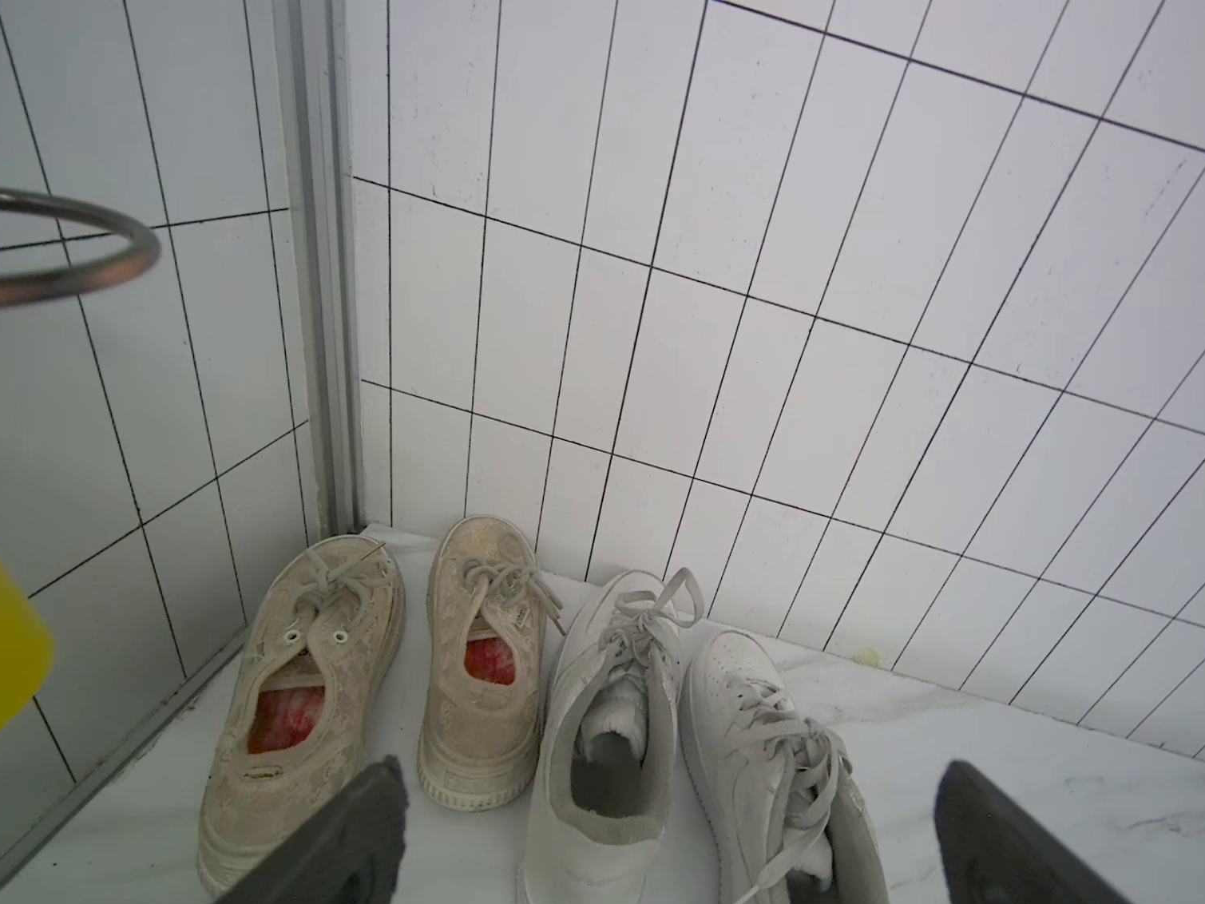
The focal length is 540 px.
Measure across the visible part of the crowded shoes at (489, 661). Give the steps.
Actual size ~ 22.8 cm
Edge pixels: (481, 810), (498, 518)
Apparent size = sqrt((498 - 481)**2 + (810 - 518)**2) = 292 px
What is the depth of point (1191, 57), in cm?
33.2
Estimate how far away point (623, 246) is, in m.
0.416
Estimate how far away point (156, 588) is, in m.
0.367
